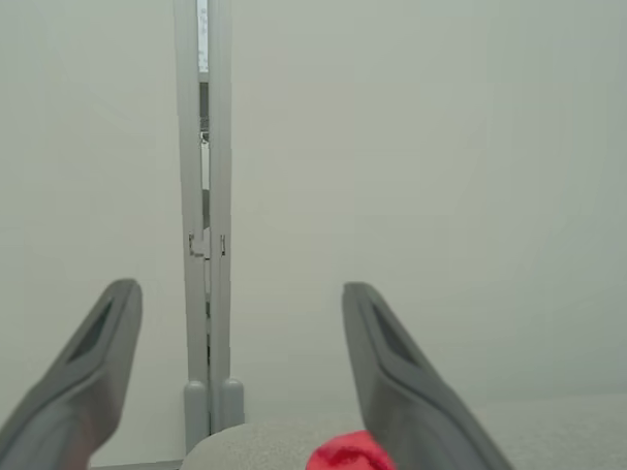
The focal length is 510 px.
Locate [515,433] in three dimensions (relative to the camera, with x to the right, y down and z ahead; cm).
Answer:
(20.0, 20.0, 53.9)

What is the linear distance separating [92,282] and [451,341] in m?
0.647

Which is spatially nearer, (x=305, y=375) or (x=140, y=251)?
(x=140, y=251)

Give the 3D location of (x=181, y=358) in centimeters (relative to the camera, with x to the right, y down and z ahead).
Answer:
(-22.8, 21.7, 85.0)

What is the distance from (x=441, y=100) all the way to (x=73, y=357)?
0.867 m

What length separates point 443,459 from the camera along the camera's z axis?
0.073m

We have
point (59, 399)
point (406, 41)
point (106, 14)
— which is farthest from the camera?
point (406, 41)

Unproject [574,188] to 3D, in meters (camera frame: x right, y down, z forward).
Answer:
(0.449, -0.079, 0.973)

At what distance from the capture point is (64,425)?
0.072 m

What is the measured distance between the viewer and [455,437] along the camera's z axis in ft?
0.250

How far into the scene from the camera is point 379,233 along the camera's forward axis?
89.4 cm

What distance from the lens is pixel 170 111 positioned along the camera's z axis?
77.0 centimetres

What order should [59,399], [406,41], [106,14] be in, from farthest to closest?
[406,41] → [106,14] → [59,399]

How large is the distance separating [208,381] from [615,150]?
818 mm

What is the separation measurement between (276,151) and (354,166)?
133 mm

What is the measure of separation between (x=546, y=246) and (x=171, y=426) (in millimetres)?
744

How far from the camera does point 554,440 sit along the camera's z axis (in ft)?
1.730

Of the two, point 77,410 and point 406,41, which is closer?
point 77,410

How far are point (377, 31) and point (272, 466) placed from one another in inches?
25.93

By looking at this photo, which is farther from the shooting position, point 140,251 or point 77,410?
point 140,251

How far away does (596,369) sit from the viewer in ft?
3.496

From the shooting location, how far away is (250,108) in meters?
0.800

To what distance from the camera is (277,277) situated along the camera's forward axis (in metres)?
0.863
